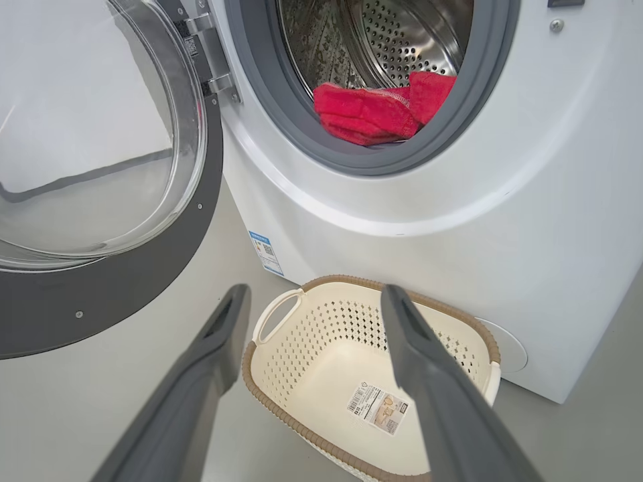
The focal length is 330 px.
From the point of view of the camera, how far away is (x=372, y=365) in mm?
558

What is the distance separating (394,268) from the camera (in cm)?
47.9

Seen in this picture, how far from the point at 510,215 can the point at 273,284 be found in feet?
1.848

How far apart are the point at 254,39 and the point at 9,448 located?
2.792ft

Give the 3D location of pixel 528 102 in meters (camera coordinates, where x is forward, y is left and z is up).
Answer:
(0.281, -0.170, 0.114)

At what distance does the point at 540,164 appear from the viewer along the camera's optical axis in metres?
0.286

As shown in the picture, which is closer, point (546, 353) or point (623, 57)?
point (623, 57)

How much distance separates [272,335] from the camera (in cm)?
48.7

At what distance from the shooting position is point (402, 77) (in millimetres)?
739

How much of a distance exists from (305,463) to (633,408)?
468 millimetres

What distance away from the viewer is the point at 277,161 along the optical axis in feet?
1.770

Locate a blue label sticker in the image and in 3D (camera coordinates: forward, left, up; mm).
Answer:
(266, 254), at (739, 126, -31)

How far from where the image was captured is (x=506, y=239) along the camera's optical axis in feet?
1.129

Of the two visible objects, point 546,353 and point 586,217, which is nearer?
point 586,217

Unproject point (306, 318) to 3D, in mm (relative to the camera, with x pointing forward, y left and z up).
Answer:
(544, 26, -132)

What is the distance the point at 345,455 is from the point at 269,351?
0.636 ft

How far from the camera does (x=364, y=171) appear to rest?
436 mm

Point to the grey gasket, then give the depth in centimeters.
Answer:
(278,113), 48.2 centimeters

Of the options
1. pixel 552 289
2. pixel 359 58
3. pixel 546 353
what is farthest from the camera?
pixel 359 58
